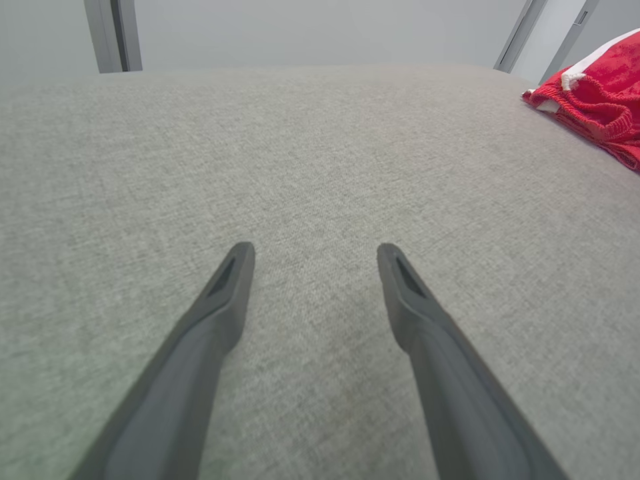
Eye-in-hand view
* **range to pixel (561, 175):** 218 millimetres
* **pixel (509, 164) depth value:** 212 millimetres
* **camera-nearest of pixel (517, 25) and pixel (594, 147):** pixel (594, 147)
